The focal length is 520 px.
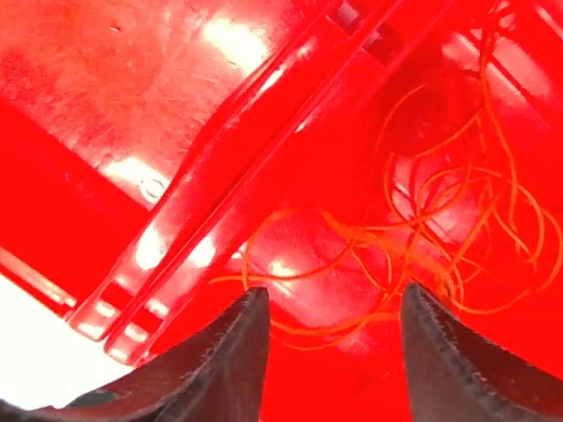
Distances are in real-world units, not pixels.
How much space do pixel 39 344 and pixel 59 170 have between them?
0.086 metres

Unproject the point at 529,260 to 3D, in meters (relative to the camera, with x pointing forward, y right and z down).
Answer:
(0.187, 0.094, 0.019)

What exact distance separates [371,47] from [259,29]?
0.272ft

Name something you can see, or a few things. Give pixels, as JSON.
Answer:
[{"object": "thin red wire coil", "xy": [455, 219]}]

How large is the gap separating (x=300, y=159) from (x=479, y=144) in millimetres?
97

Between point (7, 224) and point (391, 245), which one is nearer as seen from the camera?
point (7, 224)

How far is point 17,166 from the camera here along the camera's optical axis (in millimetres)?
203

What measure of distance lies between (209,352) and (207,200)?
1.62 inches

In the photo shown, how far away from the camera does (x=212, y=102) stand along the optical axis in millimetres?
193

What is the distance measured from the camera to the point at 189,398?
7.4 cm

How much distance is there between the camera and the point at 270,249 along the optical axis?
0.686ft

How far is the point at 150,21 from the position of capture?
18.7cm

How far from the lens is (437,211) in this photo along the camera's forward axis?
194 millimetres

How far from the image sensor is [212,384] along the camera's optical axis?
0.083 meters

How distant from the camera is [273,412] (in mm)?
194

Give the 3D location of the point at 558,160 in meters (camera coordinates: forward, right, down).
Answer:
(0.183, 0.103, -0.019)

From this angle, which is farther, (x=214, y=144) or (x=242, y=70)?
(x=242, y=70)

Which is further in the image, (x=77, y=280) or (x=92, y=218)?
(x=92, y=218)
